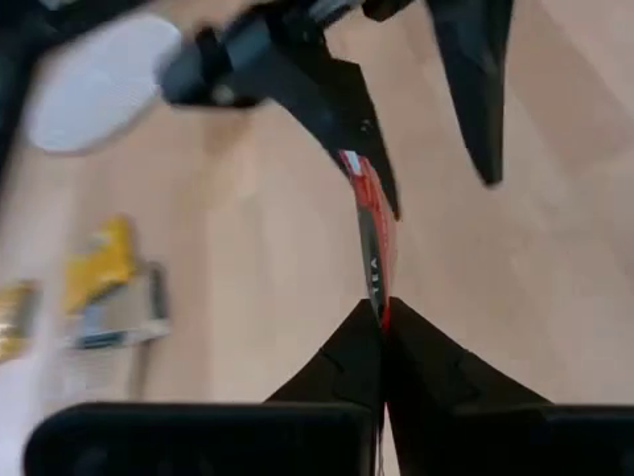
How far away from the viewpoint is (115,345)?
290mm

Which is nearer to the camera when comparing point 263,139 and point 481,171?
point 481,171

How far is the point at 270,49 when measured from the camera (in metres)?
0.148

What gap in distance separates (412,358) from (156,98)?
429 mm

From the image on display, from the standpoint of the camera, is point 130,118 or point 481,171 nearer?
point 481,171

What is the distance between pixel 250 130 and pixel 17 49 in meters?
0.431

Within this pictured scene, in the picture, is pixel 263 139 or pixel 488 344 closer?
pixel 488 344

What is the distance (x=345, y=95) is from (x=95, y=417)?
0.154 metres

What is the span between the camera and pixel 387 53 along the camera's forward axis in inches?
13.22

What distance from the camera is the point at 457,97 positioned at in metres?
0.127

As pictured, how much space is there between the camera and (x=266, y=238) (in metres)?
0.296

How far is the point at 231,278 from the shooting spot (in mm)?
292

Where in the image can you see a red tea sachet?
[371, 245]

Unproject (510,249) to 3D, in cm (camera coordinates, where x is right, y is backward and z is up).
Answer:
(10.5, -22.6, -0.6)

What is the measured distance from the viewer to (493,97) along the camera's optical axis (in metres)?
0.130

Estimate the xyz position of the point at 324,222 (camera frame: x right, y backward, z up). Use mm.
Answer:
(5, -283, 10)

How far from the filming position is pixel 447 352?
0.234 ft

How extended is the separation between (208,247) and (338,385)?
266 millimetres
